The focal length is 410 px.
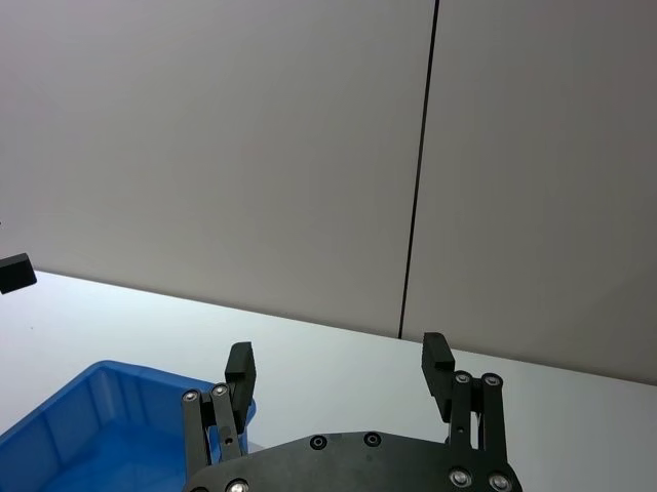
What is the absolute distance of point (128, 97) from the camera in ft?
1.851

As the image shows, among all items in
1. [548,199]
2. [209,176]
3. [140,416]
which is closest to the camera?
[140,416]

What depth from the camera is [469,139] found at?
45.4cm

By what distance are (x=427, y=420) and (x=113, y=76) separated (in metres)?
0.601

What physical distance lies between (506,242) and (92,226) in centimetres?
63.1

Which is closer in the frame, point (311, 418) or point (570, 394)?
point (311, 418)

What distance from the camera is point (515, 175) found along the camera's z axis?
1.481 feet

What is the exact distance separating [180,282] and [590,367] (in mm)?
599

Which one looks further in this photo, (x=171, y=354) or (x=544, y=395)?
(x=171, y=354)

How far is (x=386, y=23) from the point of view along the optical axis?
1.439 feet

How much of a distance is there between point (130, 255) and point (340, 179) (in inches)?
15.22

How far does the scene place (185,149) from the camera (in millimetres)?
569

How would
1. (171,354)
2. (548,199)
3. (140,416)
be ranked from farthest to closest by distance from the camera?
(171,354) → (548,199) → (140,416)

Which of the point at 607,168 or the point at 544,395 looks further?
the point at 544,395

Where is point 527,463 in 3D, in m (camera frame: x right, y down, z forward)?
(0.191, 0.208, 0.382)

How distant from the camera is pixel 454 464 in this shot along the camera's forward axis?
4.07 inches

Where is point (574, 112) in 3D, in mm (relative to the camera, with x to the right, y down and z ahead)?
(254, -138, 411)

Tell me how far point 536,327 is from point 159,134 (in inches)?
22.45

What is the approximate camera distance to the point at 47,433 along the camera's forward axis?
34.4cm

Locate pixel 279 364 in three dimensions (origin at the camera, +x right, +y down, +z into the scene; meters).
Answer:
(-0.060, 0.150, 0.512)

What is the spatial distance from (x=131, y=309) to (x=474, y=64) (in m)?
0.575

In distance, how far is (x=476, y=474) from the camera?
10.1 centimetres

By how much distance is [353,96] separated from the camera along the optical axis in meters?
0.477
